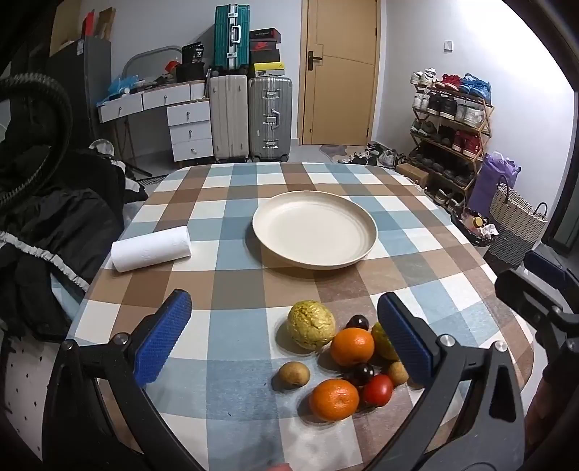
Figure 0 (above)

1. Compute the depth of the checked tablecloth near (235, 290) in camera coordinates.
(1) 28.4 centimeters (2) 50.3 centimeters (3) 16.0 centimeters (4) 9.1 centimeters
(1)
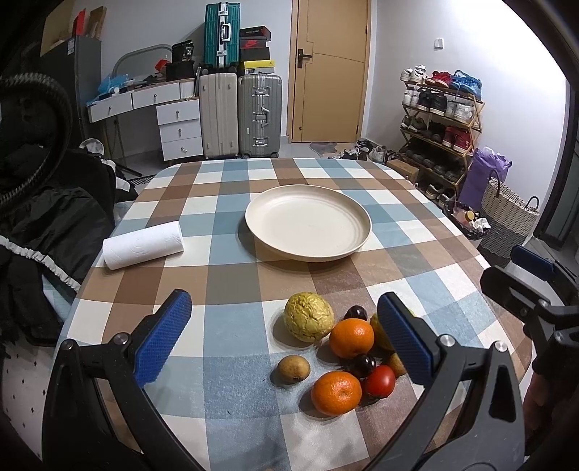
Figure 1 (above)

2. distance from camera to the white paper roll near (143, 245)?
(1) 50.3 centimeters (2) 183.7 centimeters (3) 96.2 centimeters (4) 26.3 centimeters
(4)
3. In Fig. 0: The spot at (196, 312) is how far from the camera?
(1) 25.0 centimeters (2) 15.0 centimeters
(1)
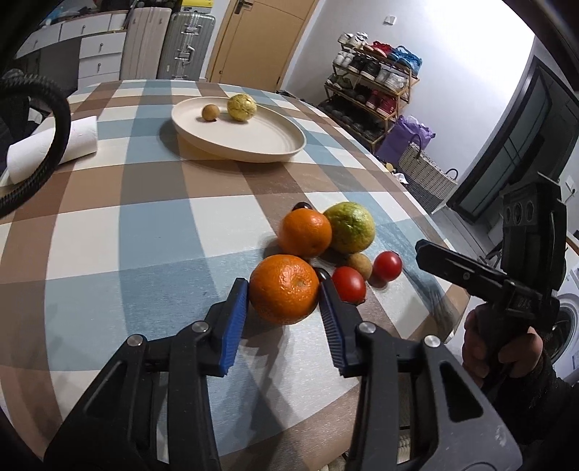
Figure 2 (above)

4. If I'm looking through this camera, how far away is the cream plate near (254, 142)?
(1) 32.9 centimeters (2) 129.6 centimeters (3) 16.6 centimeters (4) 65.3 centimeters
(1)
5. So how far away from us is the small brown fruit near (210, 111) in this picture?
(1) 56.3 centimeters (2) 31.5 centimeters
(2)
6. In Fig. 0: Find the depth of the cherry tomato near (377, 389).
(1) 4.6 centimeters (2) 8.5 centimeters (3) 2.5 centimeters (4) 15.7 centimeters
(4)
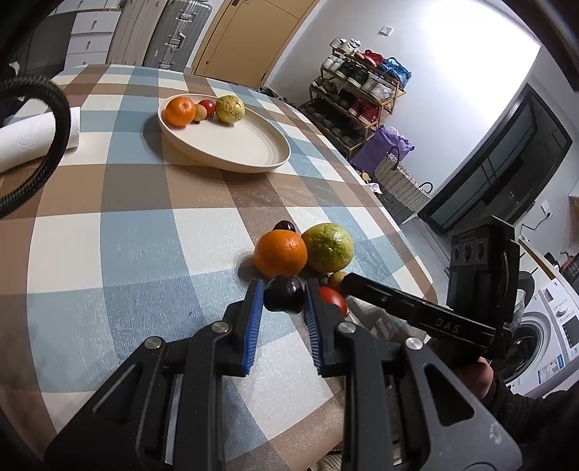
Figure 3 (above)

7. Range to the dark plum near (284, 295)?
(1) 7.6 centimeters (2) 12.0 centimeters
(2)
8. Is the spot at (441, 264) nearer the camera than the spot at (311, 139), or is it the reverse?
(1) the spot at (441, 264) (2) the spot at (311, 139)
(2)
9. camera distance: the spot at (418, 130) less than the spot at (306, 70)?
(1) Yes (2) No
(1)
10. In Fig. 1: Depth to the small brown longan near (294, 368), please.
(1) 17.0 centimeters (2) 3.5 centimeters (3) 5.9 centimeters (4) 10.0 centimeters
(1)
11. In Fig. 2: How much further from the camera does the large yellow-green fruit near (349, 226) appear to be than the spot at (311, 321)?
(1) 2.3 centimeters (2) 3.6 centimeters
(2)
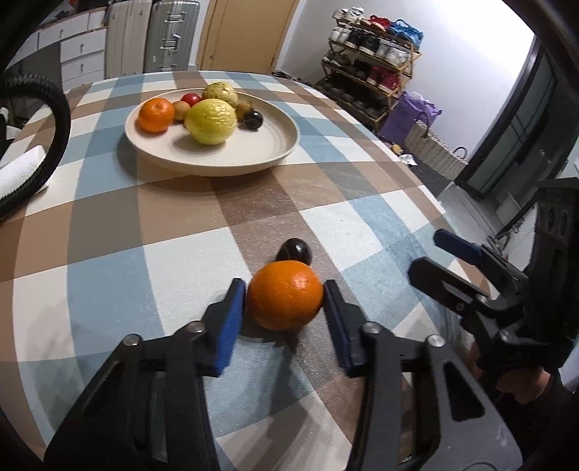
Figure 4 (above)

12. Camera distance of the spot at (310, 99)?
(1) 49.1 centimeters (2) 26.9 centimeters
(1)
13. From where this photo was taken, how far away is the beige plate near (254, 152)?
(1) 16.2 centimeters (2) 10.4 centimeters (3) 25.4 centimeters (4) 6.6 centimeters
(3)
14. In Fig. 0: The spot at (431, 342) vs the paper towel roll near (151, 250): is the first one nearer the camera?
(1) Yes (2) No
(1)
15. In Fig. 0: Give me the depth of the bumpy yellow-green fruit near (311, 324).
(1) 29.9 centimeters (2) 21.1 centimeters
(2)
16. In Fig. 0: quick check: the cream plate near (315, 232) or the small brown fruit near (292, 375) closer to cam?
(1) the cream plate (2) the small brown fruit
(2)
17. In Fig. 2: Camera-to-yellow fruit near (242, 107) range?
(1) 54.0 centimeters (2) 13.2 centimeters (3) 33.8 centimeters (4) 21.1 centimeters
(3)
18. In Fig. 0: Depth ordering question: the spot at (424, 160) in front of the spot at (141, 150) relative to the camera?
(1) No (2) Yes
(2)
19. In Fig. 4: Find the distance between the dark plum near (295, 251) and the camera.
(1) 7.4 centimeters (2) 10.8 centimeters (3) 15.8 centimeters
(3)
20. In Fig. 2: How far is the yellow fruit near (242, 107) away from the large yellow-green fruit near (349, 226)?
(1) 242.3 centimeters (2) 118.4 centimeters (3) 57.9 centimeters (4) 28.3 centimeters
(4)
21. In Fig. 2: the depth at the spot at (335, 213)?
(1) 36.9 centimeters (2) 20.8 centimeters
(2)
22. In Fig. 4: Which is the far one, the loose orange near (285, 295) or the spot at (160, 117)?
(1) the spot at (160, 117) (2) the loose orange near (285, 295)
(1)
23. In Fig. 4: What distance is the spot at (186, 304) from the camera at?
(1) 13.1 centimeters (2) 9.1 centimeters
(1)
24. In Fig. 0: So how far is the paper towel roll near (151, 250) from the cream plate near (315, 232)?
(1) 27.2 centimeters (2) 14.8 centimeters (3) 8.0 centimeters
(1)
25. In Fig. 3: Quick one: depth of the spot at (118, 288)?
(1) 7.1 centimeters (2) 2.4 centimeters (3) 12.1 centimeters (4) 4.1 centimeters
(3)
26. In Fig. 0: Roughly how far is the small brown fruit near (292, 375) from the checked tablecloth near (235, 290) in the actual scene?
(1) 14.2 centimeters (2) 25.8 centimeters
(1)
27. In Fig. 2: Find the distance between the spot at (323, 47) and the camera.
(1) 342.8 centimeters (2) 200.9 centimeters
(2)
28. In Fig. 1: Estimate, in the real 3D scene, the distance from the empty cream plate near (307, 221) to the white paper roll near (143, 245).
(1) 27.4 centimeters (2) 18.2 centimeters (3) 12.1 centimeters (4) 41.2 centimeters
(1)
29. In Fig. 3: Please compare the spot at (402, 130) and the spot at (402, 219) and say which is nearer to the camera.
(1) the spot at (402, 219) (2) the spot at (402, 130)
(1)
